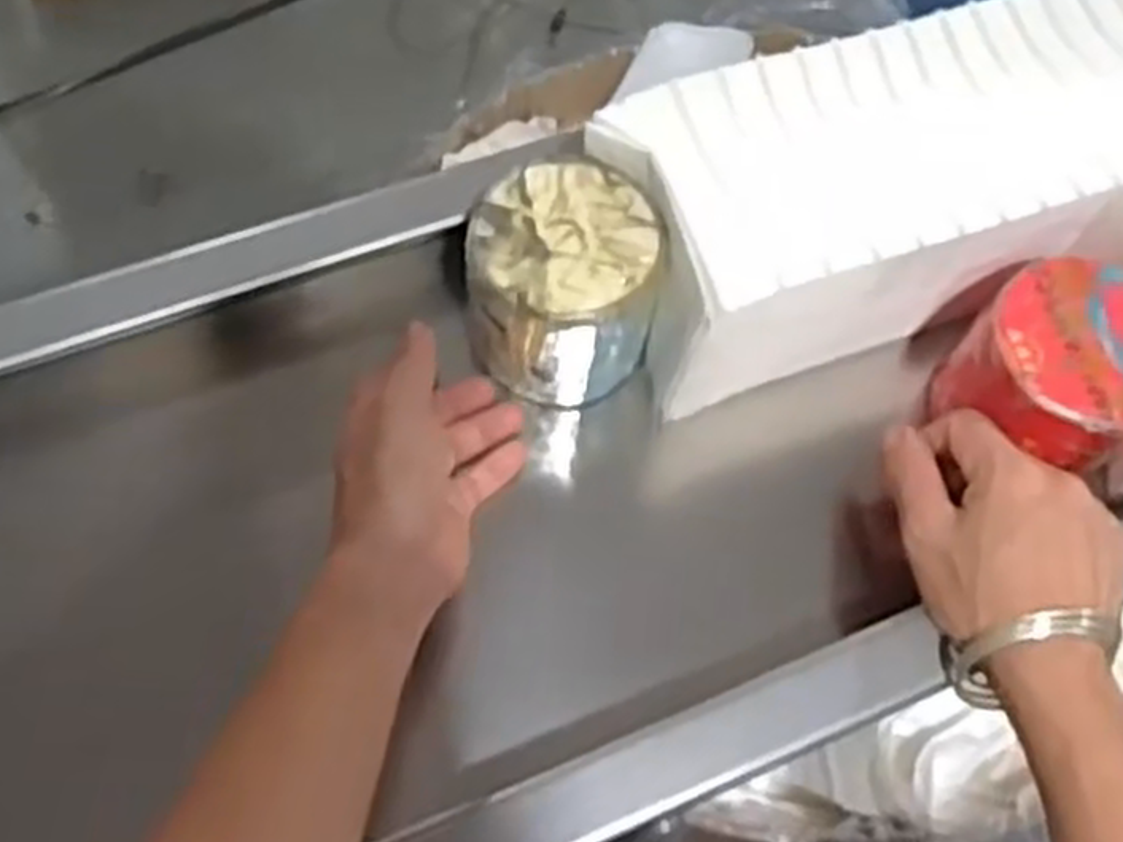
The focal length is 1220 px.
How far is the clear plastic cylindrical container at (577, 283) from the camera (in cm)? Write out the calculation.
Opposite edges: (559, 154), (559, 413)
Physical span ≈ 12.1 cm
Span in the image = 413 − 154 = 259 px
Depth = focal length × physical span / span in the image = 1220 × 12.1 / 259 = 57.0 cm
